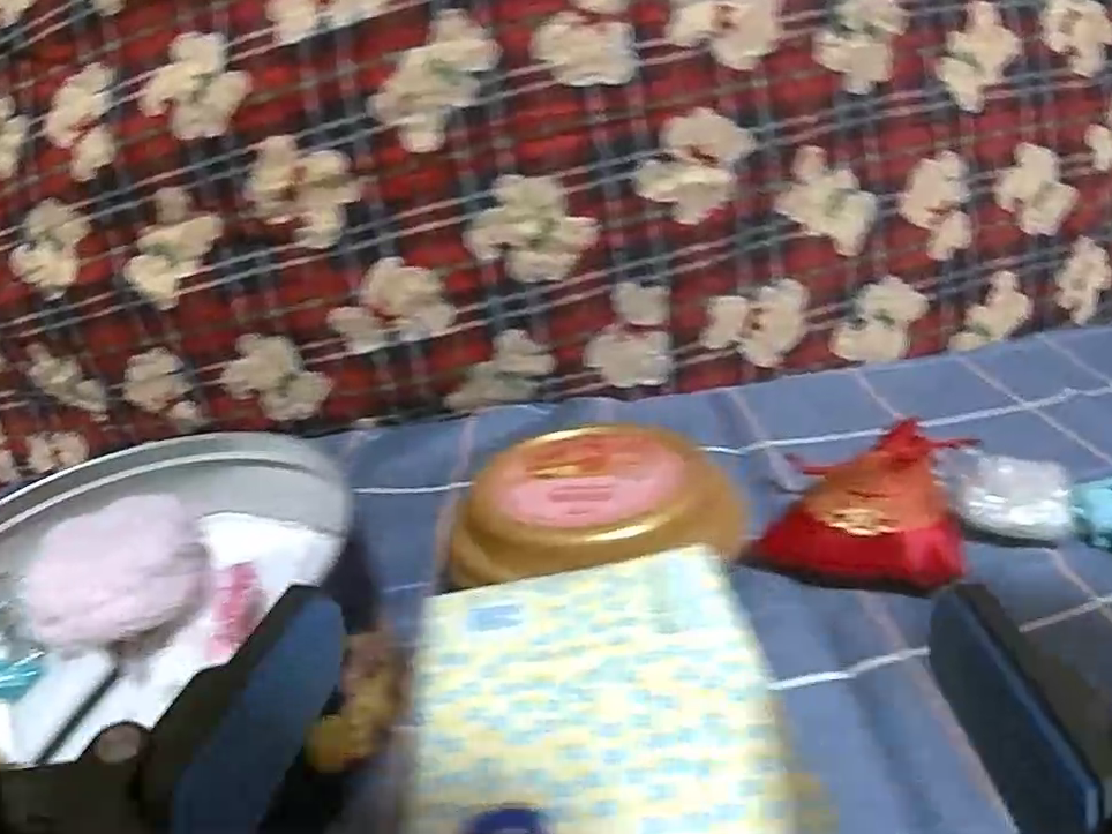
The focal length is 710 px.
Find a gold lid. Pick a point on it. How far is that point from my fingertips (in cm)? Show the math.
Where the fingertips would meet: pixel (632, 573), depth ≈ 13.1 cm
Gold lid: pixel (599, 494), depth ≈ 26.4 cm
Ahead = object depth - fingertip depth = 26.4 - 13.1 = 13.3 cm
Right of the fingertips ≈ -1.3 cm
Down from the fingertips ≈ 0.4 cm
Straight-line distance = sqrt(ahead^2 + right^2 + down^2) = sqrt(13.3^2 + (-1.3)^2 + 0.4^2) = 13.4 cm
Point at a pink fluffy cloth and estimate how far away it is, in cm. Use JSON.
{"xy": [119, 571], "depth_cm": 18.2}
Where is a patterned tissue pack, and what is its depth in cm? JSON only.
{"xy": [618, 832], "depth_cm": 12.1}
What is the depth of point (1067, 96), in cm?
44.7
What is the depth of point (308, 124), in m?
0.37
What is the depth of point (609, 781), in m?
0.13
